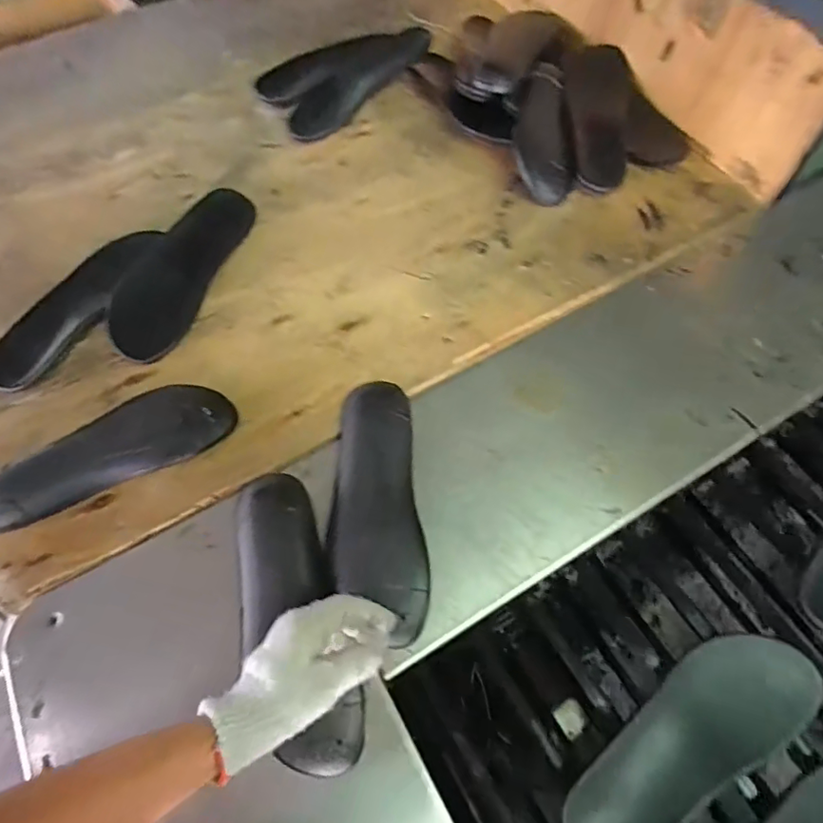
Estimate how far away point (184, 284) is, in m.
0.671
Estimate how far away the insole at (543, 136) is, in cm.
77.3
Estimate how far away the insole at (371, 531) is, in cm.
55.0
